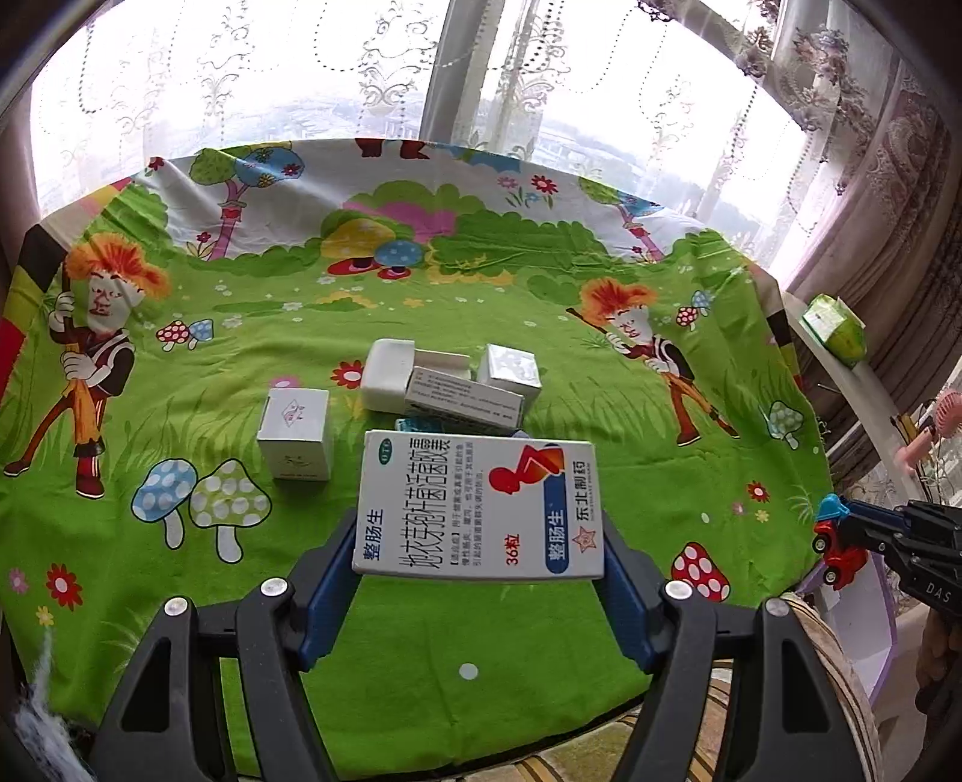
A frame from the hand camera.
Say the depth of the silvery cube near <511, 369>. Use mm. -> 271 millimetres
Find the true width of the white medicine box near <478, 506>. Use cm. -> 3.9 centimetres
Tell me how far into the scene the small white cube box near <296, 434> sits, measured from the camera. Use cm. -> 18.9 centimetres
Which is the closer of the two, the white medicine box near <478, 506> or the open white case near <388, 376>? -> the white medicine box
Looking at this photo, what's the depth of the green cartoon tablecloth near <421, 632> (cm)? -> 17.4 centimetres
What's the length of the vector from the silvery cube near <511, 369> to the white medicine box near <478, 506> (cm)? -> 18.9 centimetres
